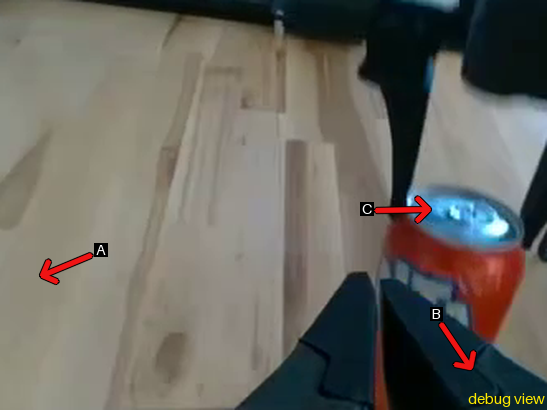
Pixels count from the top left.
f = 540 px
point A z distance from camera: 358 millimetres
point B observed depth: 64 millimetres
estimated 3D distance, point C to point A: 249 millimetres
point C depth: 247 millimetres
